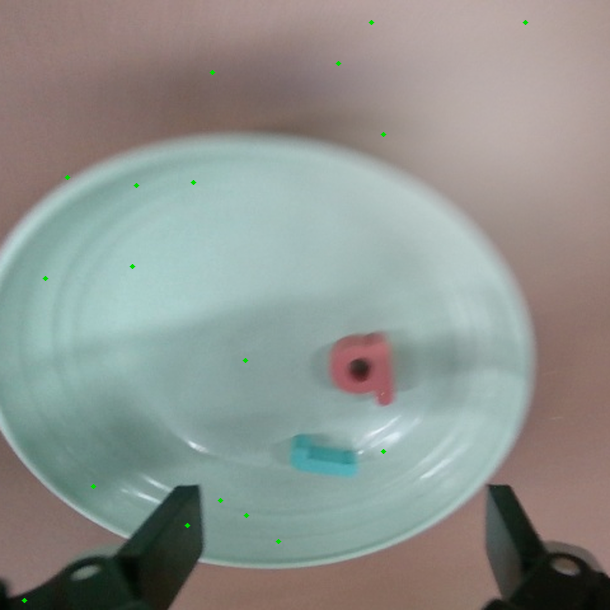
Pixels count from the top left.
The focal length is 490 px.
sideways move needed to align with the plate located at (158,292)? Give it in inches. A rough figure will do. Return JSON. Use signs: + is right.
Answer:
{"right_in": -3}
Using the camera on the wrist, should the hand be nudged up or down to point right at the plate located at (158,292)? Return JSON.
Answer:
{"estimate": "up"}
